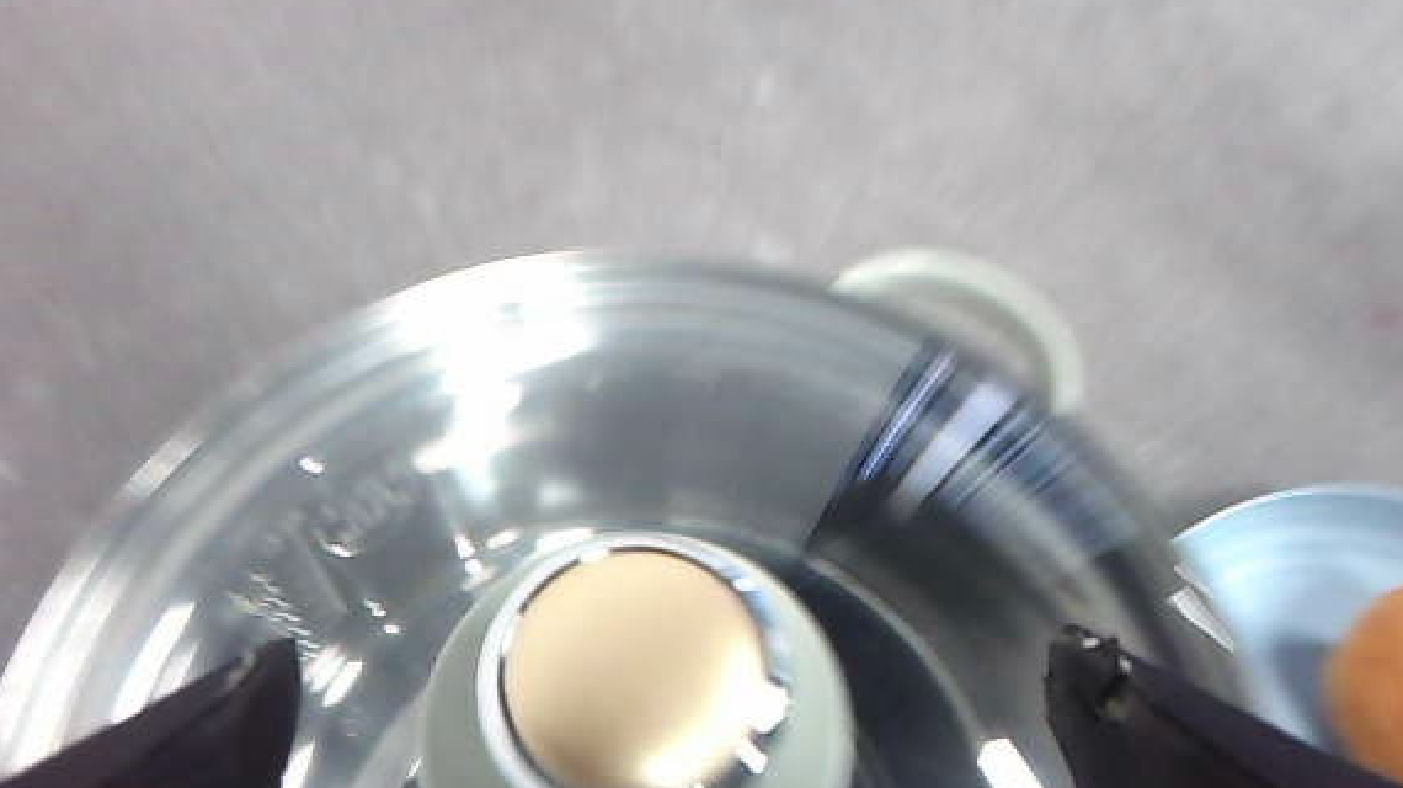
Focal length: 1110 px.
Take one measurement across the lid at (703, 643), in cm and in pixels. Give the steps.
Physical size ~ 24.4 cm
Opposite edges: (20, 643), (1212, 643)
Apparent size = 1212 - 20 = 1192 px
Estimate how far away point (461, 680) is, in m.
0.189
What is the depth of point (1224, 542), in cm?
38.0
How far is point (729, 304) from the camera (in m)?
0.276
